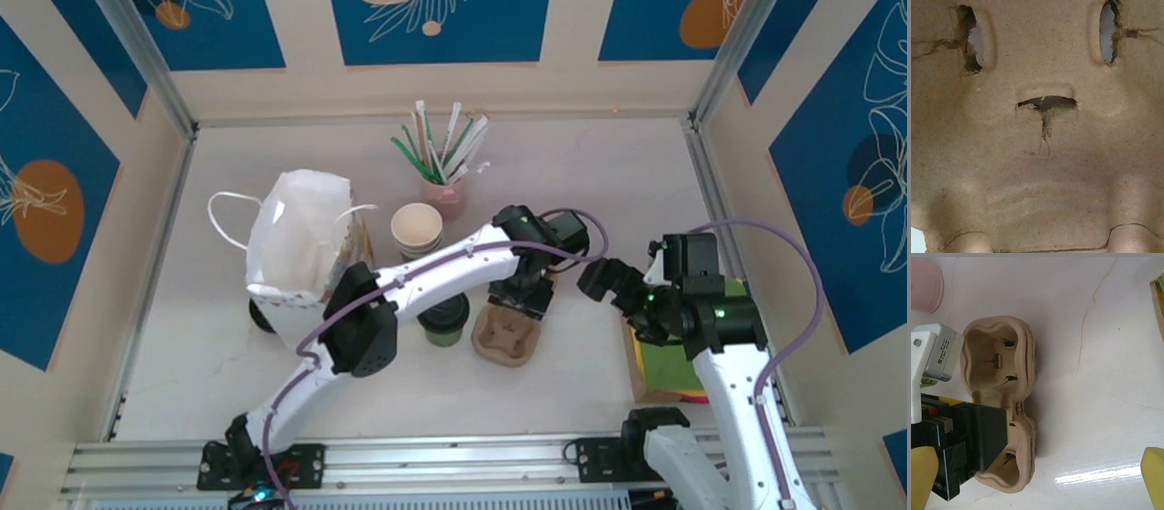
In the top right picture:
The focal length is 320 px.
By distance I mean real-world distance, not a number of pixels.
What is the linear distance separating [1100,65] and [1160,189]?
1.88 inches

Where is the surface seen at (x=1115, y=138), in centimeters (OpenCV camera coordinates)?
(2.7, 0.4, 10.9)

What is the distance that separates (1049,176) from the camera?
0.104m

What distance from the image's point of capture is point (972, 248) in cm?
9.9

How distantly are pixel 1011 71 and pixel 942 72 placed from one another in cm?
2.4

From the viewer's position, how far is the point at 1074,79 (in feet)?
0.374

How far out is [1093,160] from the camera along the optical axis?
0.352 feet

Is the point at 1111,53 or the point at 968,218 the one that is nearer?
the point at 968,218

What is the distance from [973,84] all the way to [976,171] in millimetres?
30

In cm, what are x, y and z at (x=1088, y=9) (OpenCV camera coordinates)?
(1.7, -3.9, 11.0)

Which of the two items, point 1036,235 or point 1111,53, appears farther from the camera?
point 1111,53

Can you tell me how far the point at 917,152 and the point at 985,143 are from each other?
23mm

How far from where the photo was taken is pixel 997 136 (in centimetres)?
11.2

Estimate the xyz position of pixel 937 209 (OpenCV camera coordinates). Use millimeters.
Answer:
(-28, 24, 92)

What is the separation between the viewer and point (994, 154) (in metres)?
0.108

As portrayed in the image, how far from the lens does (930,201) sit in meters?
0.091

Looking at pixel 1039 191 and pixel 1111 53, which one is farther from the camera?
pixel 1111 53

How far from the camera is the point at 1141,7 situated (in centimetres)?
10.0

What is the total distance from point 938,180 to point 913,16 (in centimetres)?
4.5

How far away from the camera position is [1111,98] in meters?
0.114

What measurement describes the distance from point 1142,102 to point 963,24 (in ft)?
0.214
